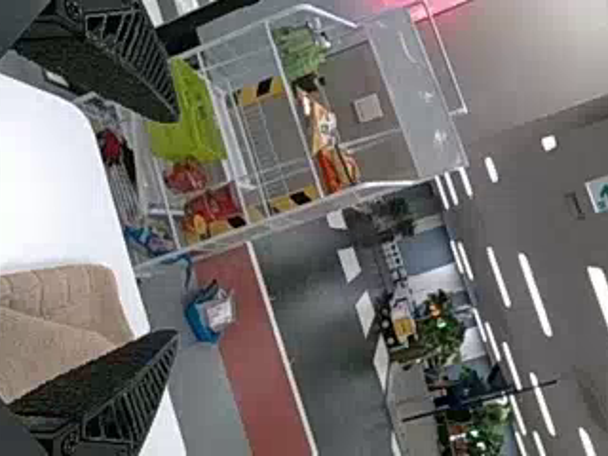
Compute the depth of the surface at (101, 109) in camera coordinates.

181 centimetres.

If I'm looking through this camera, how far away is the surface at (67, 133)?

52 centimetres.

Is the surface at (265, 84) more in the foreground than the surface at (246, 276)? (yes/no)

Yes.

